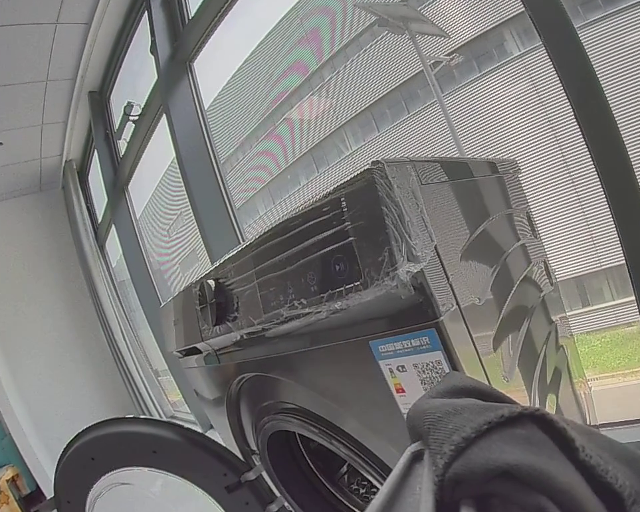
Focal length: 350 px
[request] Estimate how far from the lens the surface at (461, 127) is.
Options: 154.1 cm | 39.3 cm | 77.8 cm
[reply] 77.8 cm
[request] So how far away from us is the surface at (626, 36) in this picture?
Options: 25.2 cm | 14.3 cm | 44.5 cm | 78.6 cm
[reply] 44.5 cm
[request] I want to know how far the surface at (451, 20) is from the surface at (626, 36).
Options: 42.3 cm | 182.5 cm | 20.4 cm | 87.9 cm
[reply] 42.3 cm
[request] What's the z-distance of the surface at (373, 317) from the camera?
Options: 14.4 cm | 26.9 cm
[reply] 26.9 cm
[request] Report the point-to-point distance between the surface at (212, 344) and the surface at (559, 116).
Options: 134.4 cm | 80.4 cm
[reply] 80.4 cm
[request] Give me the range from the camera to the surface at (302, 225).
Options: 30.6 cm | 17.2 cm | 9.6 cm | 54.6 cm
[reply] 30.6 cm
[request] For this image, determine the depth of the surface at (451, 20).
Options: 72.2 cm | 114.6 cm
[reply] 72.2 cm
